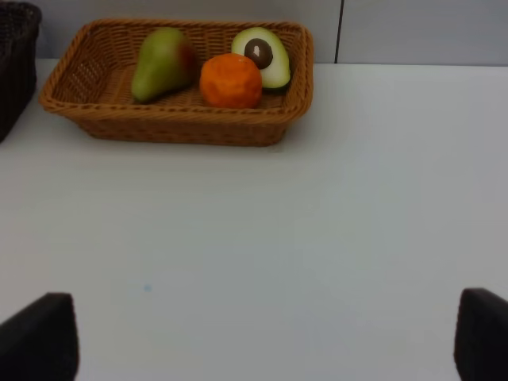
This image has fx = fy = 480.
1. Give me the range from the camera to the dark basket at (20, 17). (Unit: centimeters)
59.8 cm
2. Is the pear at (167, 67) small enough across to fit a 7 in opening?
yes
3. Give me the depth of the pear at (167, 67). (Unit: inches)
22.4 in
